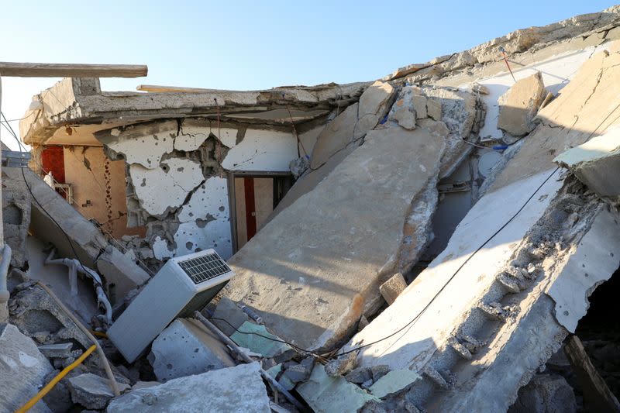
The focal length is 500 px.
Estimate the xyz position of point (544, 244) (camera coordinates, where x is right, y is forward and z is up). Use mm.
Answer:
(1581, 3342, -256)

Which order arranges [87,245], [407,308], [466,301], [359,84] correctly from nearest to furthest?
[466,301] → [407,308] → [87,245] → [359,84]

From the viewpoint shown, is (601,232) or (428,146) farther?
(428,146)

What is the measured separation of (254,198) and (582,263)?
22.9ft

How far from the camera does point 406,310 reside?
3818 mm

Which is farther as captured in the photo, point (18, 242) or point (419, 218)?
point (419, 218)

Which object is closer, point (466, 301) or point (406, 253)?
point (466, 301)

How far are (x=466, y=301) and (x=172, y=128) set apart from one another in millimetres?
4690

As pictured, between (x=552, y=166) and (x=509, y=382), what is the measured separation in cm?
214

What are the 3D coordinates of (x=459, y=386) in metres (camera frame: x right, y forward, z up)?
(0.85, 2.80, -1.02)

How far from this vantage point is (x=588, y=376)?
11.3 feet

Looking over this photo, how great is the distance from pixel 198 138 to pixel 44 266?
292 cm

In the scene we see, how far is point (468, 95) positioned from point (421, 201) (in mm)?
1530

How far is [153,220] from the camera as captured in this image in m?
6.59

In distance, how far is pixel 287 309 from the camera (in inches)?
174

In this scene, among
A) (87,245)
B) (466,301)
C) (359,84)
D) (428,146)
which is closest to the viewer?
(466,301)

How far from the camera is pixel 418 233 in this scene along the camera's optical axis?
16.3 feet

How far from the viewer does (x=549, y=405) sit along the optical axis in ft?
10.5

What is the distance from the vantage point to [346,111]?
6801 mm

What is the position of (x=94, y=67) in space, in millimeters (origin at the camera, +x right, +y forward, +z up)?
(-1470, 3387, 948)

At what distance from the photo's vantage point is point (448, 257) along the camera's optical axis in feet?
13.7

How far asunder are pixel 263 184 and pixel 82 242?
5600mm

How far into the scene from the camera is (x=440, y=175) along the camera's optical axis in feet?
18.1
